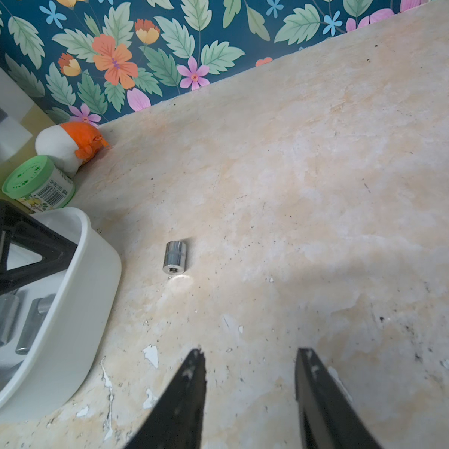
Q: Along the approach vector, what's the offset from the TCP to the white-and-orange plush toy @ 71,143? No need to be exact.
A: 0.32 m
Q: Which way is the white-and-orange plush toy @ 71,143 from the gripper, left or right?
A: left
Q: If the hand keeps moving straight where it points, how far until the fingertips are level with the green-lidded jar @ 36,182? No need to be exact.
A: 0.25 m
